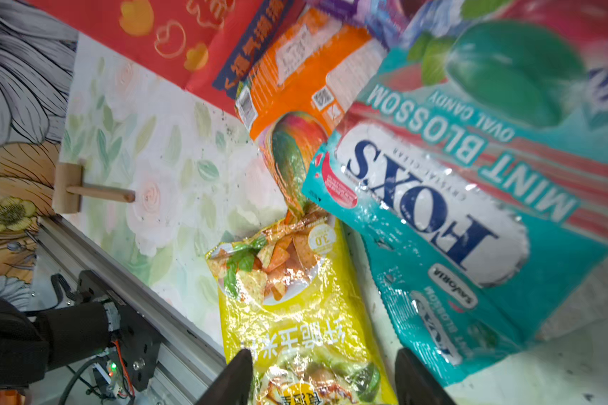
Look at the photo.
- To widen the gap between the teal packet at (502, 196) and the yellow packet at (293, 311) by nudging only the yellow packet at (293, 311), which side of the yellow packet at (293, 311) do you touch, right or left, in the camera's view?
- right
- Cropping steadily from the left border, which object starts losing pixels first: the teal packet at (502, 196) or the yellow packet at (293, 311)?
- the yellow packet
